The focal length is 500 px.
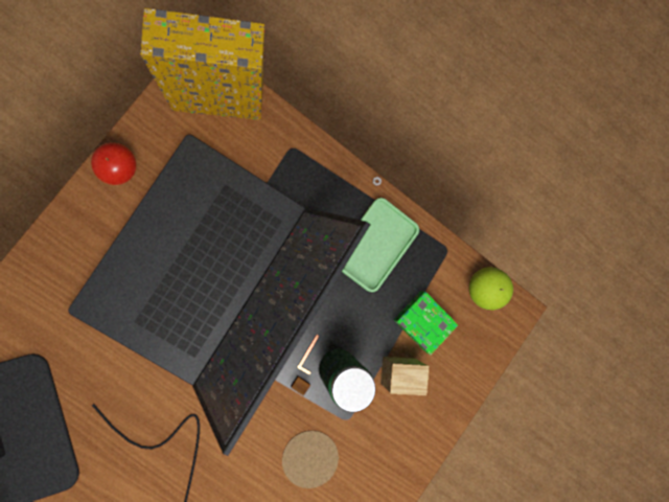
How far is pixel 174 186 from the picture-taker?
801 millimetres

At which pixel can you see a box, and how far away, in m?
(425, 322), 0.842 m

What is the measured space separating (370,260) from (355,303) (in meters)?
0.078

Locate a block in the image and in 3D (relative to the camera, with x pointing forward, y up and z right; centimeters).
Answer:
[405,375], at (79.3, -20.0, 11.3)

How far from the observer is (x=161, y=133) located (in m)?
0.814

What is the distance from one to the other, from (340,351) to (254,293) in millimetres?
169

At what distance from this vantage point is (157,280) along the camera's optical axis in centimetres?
79.3

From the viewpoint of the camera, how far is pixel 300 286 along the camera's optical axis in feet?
2.270

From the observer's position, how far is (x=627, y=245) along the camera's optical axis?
168.9cm

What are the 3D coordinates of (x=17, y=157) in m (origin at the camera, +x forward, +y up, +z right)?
(1.407, 0.266, -0.901)

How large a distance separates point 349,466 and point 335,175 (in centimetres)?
50.0

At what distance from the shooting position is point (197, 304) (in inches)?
31.54

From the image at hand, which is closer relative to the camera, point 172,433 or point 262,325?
point 262,325

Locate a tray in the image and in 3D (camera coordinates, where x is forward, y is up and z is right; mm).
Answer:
[381,245], at (859, 10, 81)

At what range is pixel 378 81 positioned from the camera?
1.573 m

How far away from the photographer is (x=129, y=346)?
0.784 m

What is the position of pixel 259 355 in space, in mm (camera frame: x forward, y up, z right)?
(675, -142, -102)

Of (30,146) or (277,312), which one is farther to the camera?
(30,146)

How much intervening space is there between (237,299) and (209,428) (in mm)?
216

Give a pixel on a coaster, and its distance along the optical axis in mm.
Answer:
(309, 459), 831 mm

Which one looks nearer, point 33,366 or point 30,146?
point 33,366
